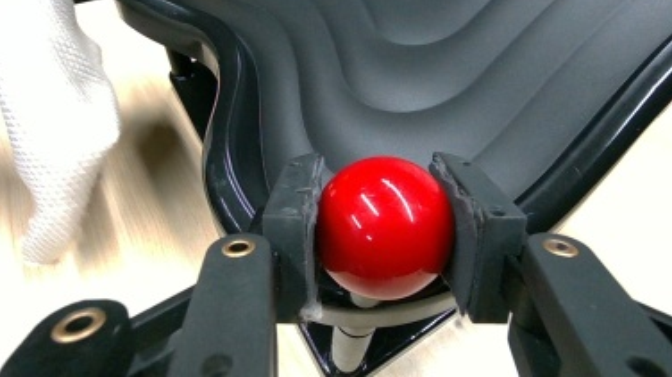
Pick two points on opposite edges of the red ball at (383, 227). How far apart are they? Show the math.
Real size ≈ 2.8 cm
Endpoints: (366, 160), (401, 298)
Size in pixels = √((401 − 366)² + (298 − 160)²) = 142 px
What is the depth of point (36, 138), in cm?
16.2
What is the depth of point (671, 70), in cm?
10.6
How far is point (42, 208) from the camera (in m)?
0.171
